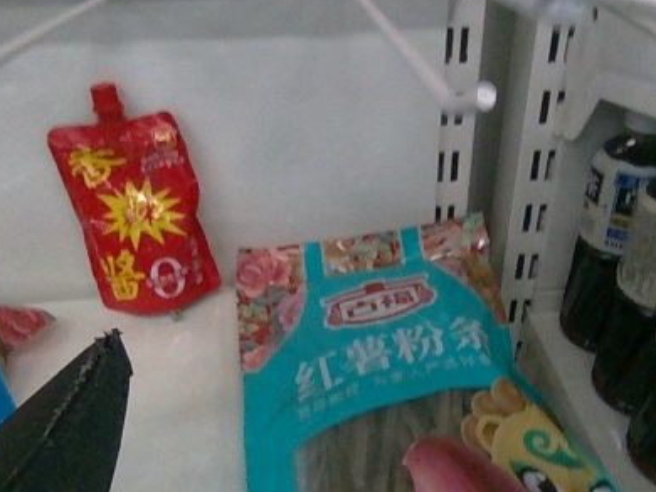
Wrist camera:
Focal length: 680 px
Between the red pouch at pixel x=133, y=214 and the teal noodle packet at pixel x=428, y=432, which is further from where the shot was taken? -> The red pouch.
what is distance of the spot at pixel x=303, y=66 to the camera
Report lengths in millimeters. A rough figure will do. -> Approx. 472 millimeters.
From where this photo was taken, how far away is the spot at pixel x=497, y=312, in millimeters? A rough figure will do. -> Approx. 472 millimeters.
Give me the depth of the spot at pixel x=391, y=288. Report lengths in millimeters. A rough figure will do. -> Approx. 482 millimeters.
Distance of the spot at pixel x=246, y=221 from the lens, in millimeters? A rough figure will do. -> Approx. 529 millimeters.
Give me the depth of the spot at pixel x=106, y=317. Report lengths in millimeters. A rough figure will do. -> Approx. 528 millimeters.
